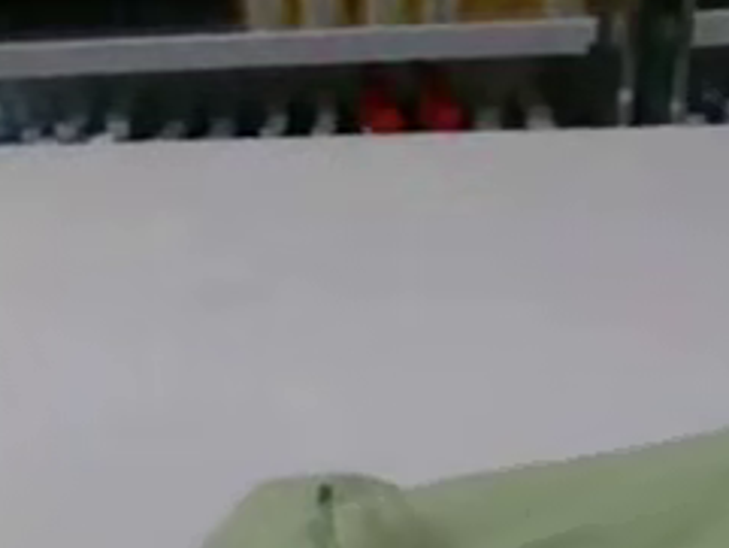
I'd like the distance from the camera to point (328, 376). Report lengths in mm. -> 329mm.
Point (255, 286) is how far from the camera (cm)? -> 38.5cm.
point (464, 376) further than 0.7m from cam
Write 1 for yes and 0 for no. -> 0
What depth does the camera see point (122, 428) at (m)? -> 0.308m.
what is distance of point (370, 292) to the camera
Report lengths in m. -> 0.380m.
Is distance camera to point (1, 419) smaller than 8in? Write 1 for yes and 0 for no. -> 0
